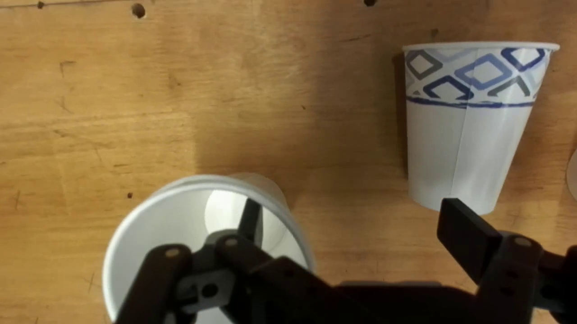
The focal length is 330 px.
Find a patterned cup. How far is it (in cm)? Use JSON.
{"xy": [451, 148], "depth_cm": 18.3}
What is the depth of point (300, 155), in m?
0.24
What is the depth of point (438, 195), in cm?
19.6
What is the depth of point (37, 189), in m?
0.26
